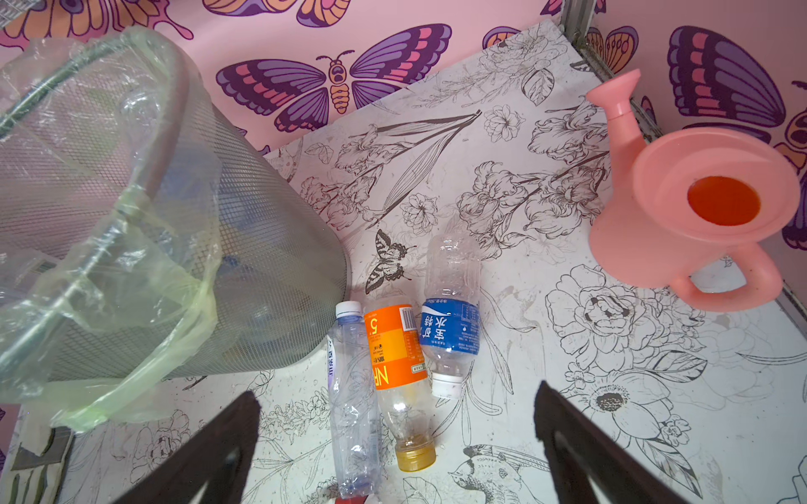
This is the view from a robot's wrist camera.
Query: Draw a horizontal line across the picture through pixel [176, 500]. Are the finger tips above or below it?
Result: above
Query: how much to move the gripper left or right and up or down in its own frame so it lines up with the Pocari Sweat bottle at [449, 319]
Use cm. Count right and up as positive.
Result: [5.3, -10.3]
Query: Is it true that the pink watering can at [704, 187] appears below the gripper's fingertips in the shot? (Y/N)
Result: N
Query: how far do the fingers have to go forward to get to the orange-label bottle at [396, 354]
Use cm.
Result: 15.8
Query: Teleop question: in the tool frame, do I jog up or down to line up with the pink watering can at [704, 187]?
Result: up
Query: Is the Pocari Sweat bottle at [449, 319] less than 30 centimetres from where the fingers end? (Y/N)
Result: Y
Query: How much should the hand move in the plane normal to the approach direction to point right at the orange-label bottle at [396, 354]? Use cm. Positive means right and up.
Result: [-0.2, -14.0]
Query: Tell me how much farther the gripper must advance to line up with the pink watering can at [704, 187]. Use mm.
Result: 153
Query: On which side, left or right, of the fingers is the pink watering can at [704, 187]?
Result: right
